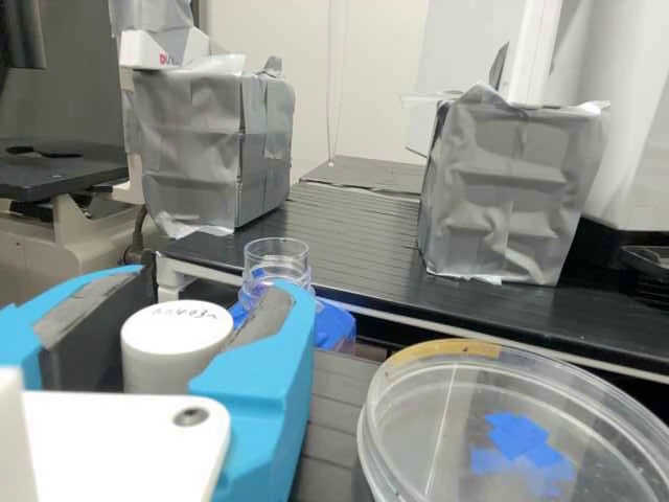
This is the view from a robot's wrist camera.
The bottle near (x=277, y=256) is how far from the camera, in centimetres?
24 centimetres
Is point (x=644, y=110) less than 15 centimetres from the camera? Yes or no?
no
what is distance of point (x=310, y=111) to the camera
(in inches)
46 inches
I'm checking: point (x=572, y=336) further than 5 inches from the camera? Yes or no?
yes
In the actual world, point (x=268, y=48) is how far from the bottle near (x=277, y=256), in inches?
41 inches
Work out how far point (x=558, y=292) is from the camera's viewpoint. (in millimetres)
307 millimetres
